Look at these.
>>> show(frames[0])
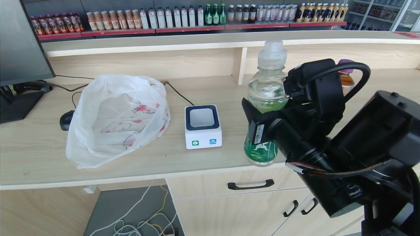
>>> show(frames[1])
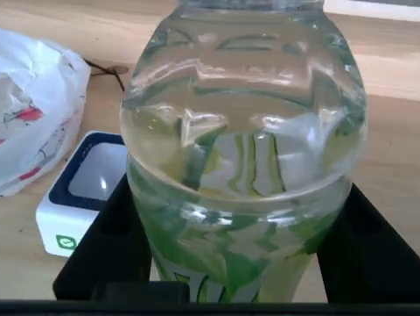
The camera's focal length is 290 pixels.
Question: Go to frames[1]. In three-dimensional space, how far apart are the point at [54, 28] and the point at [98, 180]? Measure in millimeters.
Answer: Around 498 mm.

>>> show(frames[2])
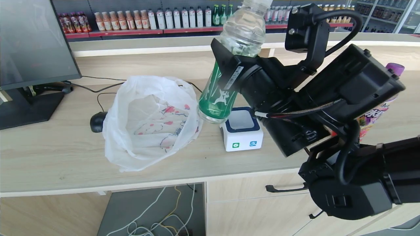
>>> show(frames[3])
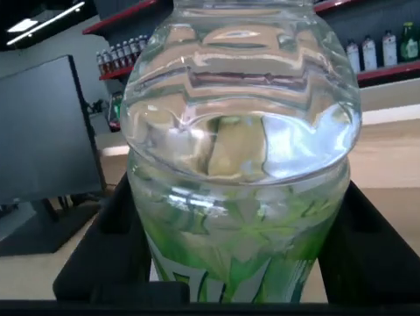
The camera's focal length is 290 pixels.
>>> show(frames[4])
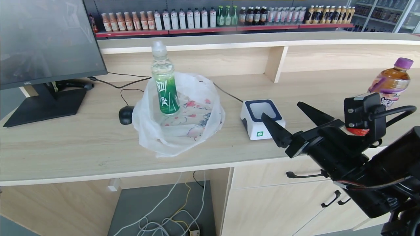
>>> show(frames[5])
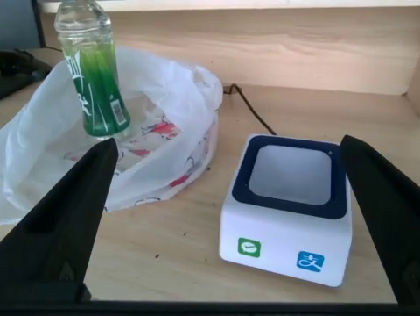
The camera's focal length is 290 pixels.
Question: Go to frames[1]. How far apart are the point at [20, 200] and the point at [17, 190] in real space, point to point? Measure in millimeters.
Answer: I'd say 12 mm.

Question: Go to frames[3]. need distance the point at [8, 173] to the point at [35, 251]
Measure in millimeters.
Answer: Roughly 203 mm.

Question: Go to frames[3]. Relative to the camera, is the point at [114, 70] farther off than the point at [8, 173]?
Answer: Yes

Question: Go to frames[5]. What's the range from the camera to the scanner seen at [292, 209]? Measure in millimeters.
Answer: Its depth is about 226 mm.

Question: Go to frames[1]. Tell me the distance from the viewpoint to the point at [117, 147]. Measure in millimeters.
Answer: Its depth is about 288 mm.

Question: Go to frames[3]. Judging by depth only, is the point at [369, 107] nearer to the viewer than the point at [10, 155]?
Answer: Yes

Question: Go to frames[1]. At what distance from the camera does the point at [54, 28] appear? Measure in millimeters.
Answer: 597 mm from the camera.

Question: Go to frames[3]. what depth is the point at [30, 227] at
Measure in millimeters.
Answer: It's 791 mm away.

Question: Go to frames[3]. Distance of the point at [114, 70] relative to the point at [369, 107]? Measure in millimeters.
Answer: Estimated: 1992 mm.

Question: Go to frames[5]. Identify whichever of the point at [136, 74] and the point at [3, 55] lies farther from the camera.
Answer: the point at [3, 55]

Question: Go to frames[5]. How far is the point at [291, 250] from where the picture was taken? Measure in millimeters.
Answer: Around 221 mm.

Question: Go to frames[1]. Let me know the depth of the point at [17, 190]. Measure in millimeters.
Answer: Close to 316 mm.

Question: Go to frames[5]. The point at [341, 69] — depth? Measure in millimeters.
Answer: 555 mm, roughly.

